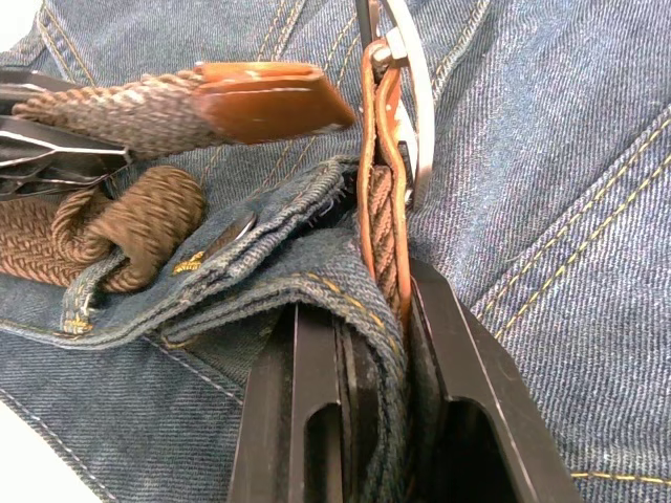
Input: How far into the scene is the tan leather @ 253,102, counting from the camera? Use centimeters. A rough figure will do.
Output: 9
